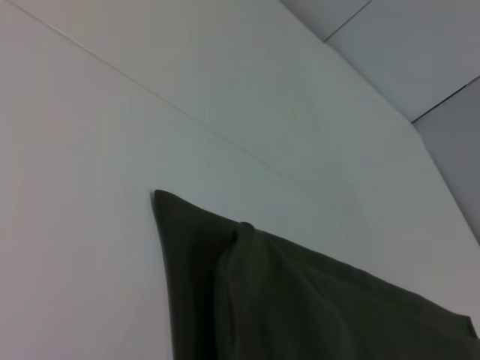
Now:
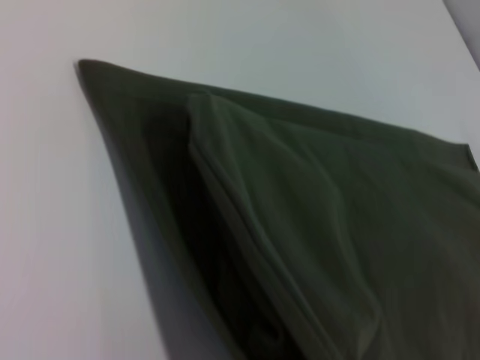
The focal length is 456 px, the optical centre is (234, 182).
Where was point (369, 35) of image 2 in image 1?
[394, 239]
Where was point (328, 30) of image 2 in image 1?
[359, 232]
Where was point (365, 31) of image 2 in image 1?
[390, 235]
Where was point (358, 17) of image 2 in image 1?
[384, 222]
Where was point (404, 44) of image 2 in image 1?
[425, 249]
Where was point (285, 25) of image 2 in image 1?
[323, 226]
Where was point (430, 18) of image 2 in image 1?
[447, 226]
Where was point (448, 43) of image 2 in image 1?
[465, 251]
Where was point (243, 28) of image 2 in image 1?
[289, 226]
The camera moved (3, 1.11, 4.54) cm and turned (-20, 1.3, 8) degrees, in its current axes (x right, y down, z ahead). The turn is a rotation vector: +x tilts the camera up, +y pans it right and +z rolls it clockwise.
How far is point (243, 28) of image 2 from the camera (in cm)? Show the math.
Match in image 1: (289, 226)
Lens distortion: small
Without the rotation = (289, 226) rotated by (20, -1.3, -8) degrees = (274, 57)
Parallax in x = 274 - 243 = 31 px
Pixels from centre = 274 - 234 = 40 px
Depth = (focal length · move right - pixels from centre · move ahead) / parallax = (456 · 3 - 40 · 4.54) / 31 = (1368 - 181.6) / 31 = 1186.4 / 31 = 38.3 cm
